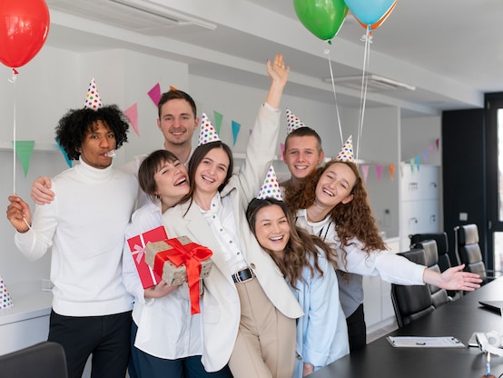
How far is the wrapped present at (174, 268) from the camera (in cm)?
224.0
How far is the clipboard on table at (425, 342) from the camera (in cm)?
245.3
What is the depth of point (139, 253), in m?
2.434
